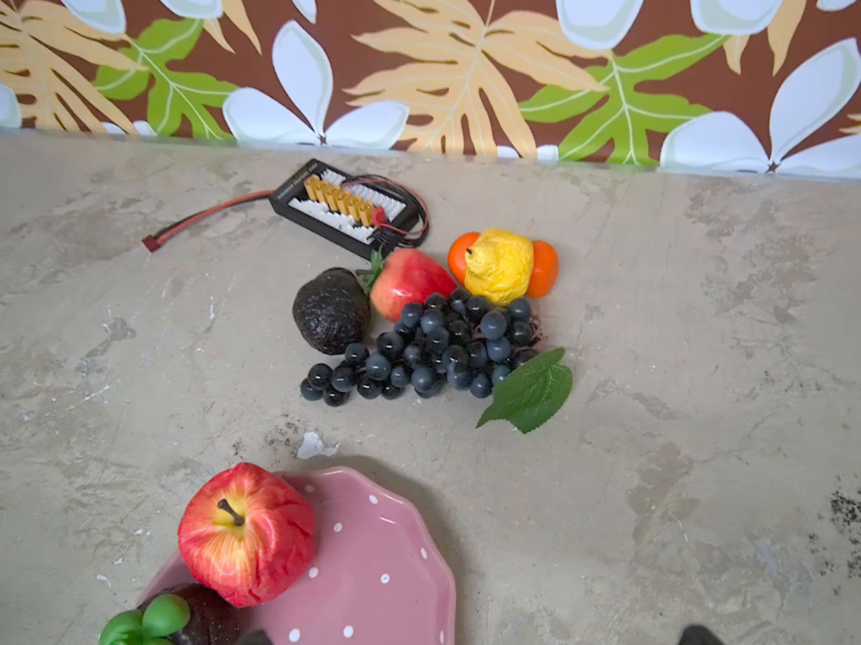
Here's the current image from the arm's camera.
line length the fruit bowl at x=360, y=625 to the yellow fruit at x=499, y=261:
24.4 centimetres.
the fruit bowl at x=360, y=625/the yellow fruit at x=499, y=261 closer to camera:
The fruit bowl.
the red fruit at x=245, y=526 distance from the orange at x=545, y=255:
28.1 centimetres.
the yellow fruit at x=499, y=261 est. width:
5.0 centimetres.
